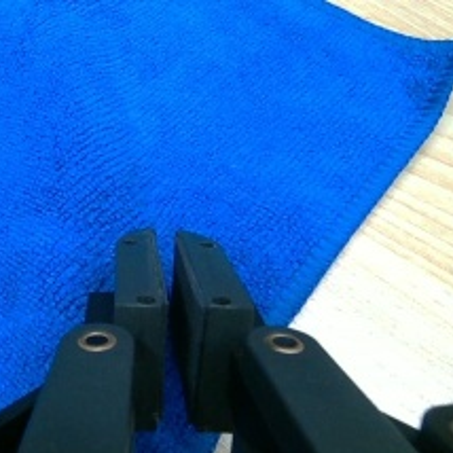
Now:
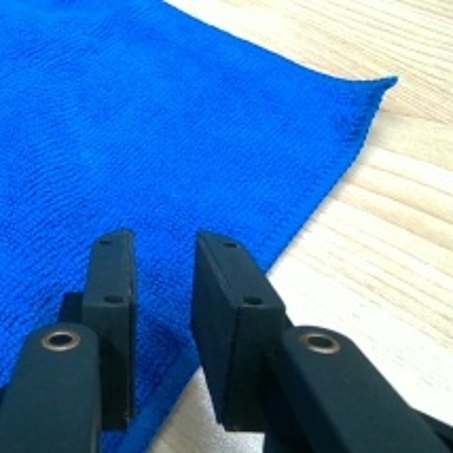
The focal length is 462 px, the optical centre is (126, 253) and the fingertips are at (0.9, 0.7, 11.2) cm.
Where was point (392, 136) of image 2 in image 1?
out of view
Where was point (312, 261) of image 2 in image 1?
[388, 241]
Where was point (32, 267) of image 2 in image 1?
[87, 244]
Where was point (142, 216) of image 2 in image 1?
[200, 187]
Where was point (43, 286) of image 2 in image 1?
[97, 266]
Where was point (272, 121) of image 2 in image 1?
[338, 85]
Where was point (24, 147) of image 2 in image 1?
[69, 103]
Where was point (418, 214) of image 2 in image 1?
out of view
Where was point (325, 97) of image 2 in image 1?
[395, 59]
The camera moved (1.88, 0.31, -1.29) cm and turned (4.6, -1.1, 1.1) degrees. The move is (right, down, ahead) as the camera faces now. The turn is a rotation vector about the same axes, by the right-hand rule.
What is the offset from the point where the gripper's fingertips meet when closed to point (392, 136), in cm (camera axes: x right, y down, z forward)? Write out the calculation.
Same point in image 1: out of view, so can't triangulate
Depth ≈ 16.0 cm
Right of the camera = (x − centre x) × depth / focal length = (392 − 126) × 16.0 / 462 = 9.2 cm
Down from the camera = (y − centre y) × depth / focal length = (136 − 253) × 16.0 / 462 = -4.1 cm
From the fingertips = (right, down, depth) − fingertips = (9.2, -4.1, 16.0) − (0.9, 0.7, 11.2) = (8.3, -4.8, 4.8) cm
Between the fingers? no
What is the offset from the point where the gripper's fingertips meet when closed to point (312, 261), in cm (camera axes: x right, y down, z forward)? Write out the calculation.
Same point in image 1: (388, 241)
Lens distortion: small
Corrected for the turn = (388, 241) rotated by (-4.6, 1.1, -1.1) degrees = (400, 273)
Disparity in x = 400 − 312 = 88 px
Pixels from centre = 400 − 126 = 274 px
Depth = (focal length × move right − pixels from centre × move ahead) / disparity = (462 × 1.88 − 274 × (-1.29)) / 88 = (868.56 − (-353.46)) / 88 = 1222.02 / 88 = 13.9 cm
Right of the camera = (x − centre x) × depth / focal length = (312 − 126) × 13.9 / 462 = 5.6 cm
Down from the camera = (y − centre y) × depth / focal length = (261 − 253) × 13.9 / 462 = 0.2 cm
From the fingertips = (right, down, depth) − fingertips = (5.6, 0.2, 13.9) − (0.9, 0.7, 11.2) = (4.7, -0.5, 2.7) cm
Between the fingers? no
